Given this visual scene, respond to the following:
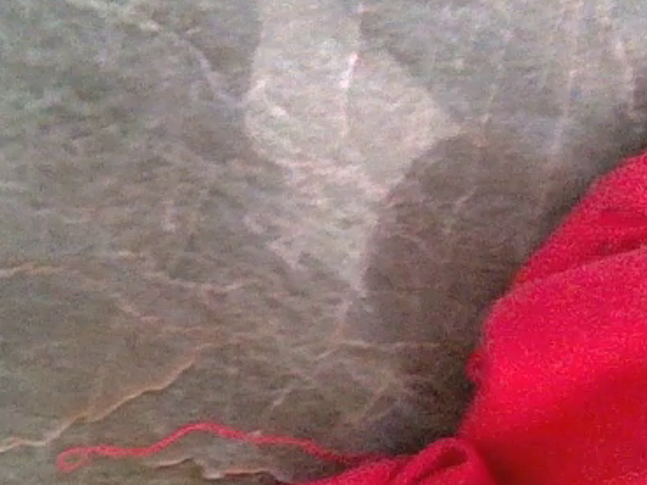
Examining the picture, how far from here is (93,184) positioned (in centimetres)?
7.3

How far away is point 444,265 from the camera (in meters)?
0.087

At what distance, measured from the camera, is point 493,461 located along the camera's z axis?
3.35 inches

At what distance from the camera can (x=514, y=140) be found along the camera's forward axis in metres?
0.086

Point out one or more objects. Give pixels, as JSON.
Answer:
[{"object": "loose thread", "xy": [204, 428]}]

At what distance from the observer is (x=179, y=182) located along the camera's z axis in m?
0.076

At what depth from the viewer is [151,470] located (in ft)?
0.268

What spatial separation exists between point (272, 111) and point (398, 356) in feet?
0.113

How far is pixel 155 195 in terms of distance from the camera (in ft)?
0.247

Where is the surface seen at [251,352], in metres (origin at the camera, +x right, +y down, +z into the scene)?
(-0.009, 0.013, 0.082)

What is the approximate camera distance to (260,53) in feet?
0.247

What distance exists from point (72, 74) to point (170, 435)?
0.042m

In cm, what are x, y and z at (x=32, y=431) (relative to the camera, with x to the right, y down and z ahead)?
(-3.3, 2.2, 7.7)
